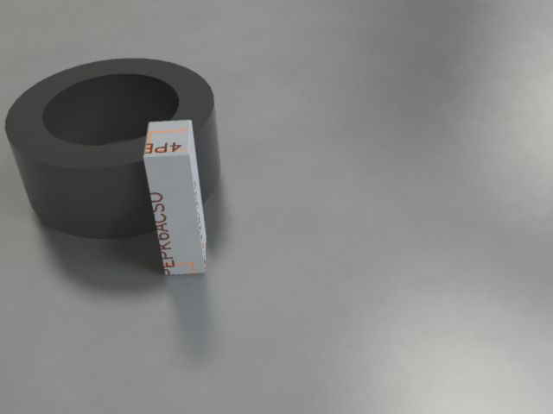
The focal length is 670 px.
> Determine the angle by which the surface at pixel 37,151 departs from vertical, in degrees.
90
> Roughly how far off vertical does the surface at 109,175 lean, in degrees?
0
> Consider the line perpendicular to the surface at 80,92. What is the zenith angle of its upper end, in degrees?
90
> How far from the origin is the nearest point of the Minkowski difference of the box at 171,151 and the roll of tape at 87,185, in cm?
1.0
